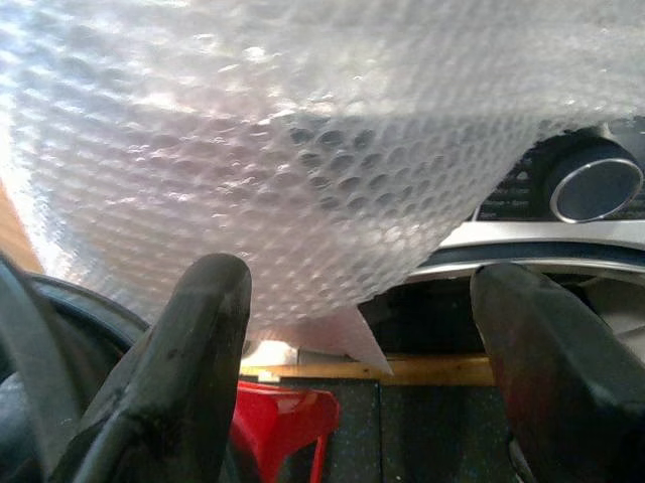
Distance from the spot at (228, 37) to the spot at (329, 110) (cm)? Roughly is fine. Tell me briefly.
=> Around 3 cm.
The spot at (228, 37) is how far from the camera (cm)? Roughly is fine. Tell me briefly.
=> About 9 cm from the camera.
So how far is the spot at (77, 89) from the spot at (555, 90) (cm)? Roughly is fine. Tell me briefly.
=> ~17 cm
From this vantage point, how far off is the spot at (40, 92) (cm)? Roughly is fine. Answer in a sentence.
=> The spot at (40, 92) sits about 10 cm away.
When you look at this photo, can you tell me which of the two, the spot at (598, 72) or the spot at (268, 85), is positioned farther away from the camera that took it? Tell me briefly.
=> the spot at (598, 72)
